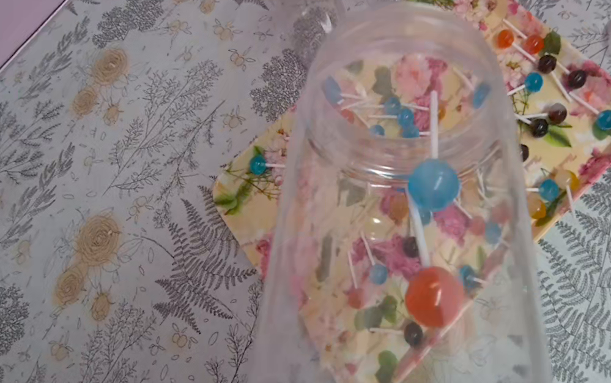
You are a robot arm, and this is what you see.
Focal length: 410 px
Quick one: depth of point x=232, y=143?

Estimated at 390mm.

How far is point x=85, y=7 from point x=232, y=143?

Just about 254mm.

Which lies at a shorter distance from the camera: point x=154, y=344 or point x=527, y=133?

Point x=527, y=133.

Say how far point x=27, y=371 is from point x=277, y=76.

Looks like 307mm.

